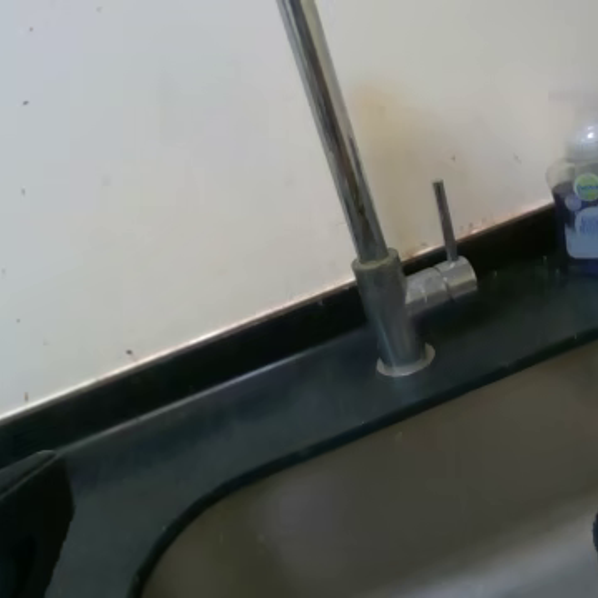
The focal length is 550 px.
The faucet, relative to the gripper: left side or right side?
I'd say right.
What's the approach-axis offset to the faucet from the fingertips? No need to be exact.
Approximately 304 mm.
